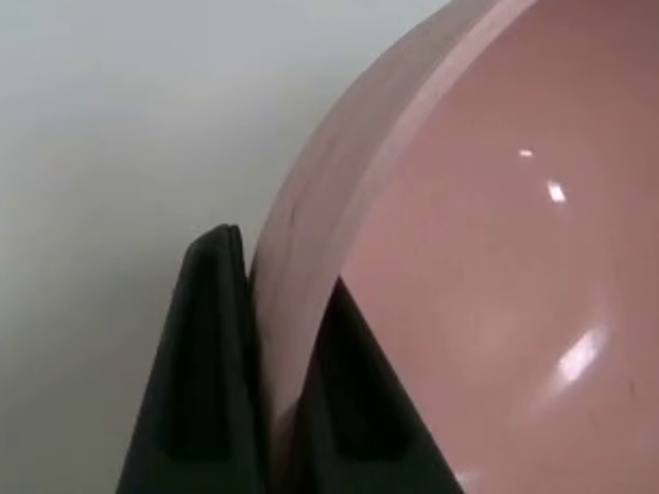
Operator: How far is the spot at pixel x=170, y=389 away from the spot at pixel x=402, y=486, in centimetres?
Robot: 3.0 centimeters.
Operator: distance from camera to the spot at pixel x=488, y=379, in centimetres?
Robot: 15.8 centimeters.
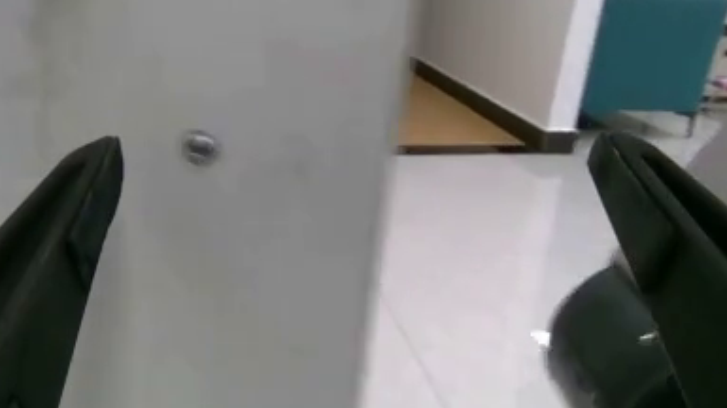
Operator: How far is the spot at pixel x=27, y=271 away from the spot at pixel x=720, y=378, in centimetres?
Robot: 10.4 centimeters.
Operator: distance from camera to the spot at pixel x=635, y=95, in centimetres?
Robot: 254.8 centimeters.
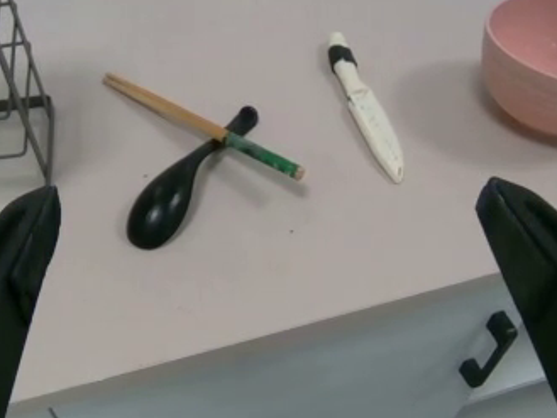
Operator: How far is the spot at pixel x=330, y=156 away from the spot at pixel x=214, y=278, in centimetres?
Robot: 14.8 centimeters.
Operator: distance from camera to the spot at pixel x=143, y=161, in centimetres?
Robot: 42.6 centimeters.
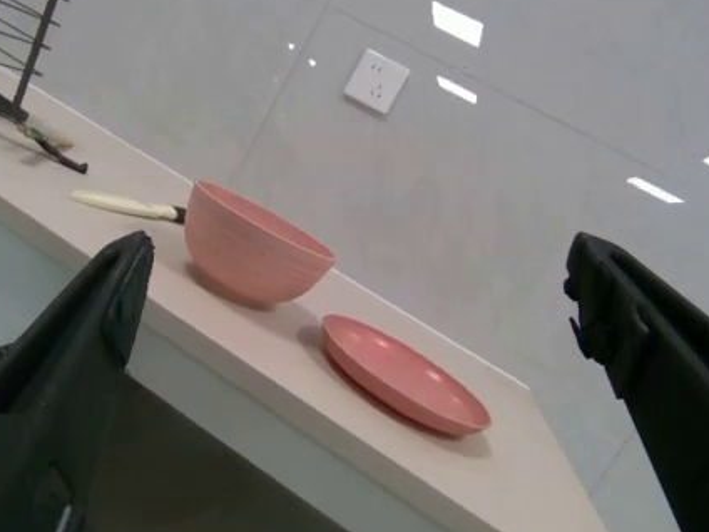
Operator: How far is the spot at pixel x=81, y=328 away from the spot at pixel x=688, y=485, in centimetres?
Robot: 9.8 centimeters.
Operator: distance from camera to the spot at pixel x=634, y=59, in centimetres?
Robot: 83.3 centimeters.
